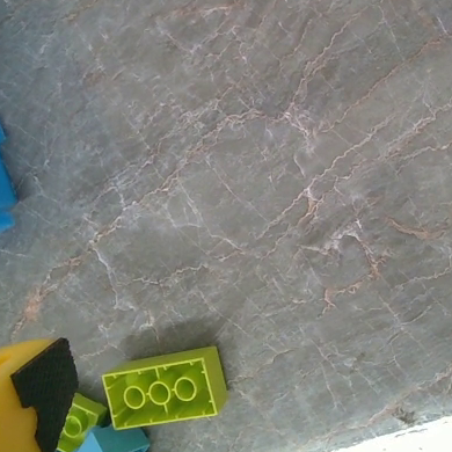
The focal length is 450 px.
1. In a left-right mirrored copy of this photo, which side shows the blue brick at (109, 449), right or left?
right
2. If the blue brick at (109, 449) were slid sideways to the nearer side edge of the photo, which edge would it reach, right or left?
left
